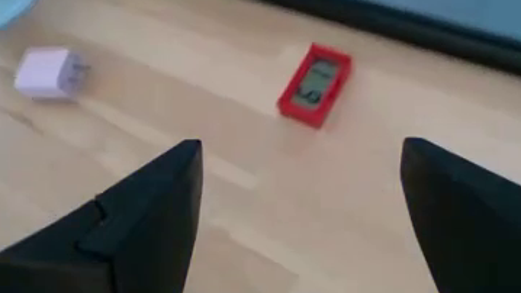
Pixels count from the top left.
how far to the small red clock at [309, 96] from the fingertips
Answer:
24.4 cm.
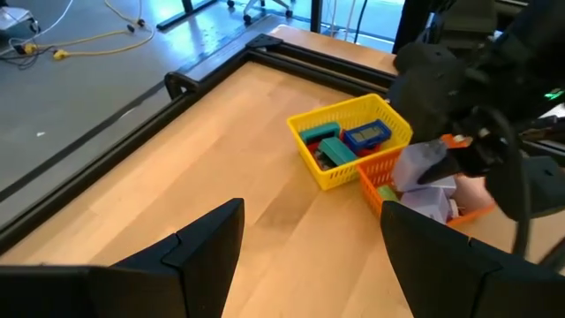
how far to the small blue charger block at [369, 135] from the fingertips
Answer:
33.6 cm.
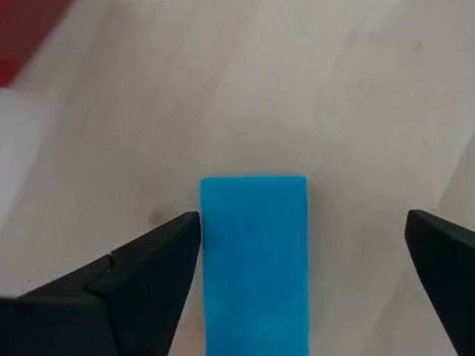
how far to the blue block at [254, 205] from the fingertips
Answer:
1.9 cm.
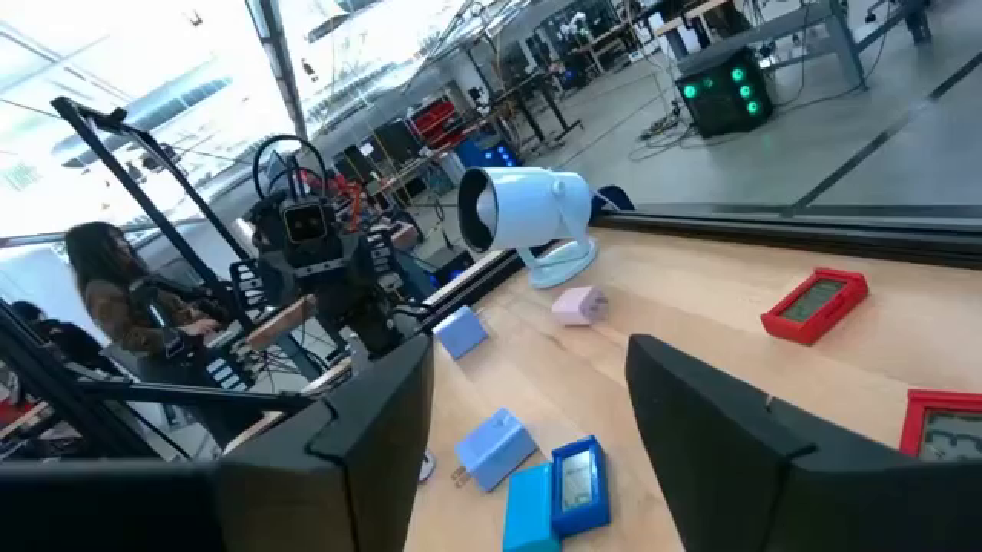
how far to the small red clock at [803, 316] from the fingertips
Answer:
30.4 cm.
